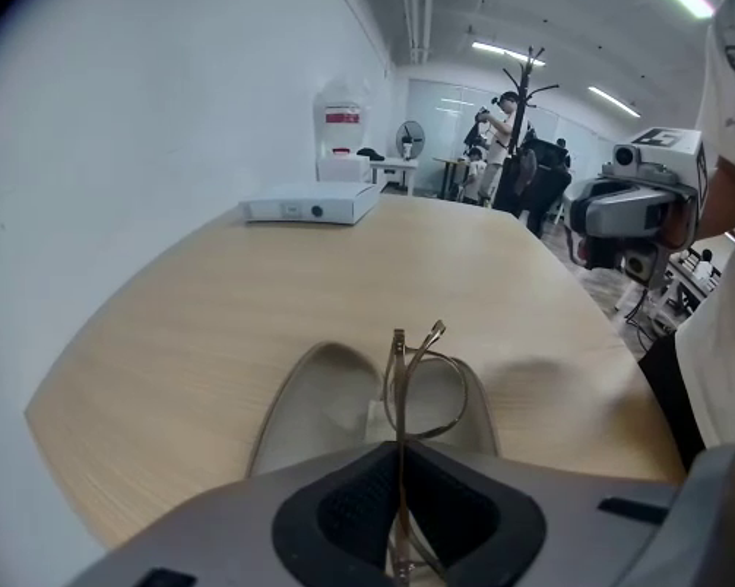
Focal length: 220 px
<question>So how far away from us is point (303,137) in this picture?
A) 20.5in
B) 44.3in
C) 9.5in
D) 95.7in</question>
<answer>B</answer>
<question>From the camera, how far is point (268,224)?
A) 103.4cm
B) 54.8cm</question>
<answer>B</answer>
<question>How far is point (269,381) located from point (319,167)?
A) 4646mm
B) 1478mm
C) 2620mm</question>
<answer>B</answer>
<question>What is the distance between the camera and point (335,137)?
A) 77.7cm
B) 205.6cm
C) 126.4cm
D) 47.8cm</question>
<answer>C</answer>
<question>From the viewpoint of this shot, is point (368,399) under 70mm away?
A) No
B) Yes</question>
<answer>A</answer>
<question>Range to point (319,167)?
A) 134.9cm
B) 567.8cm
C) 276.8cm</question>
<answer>A</answer>
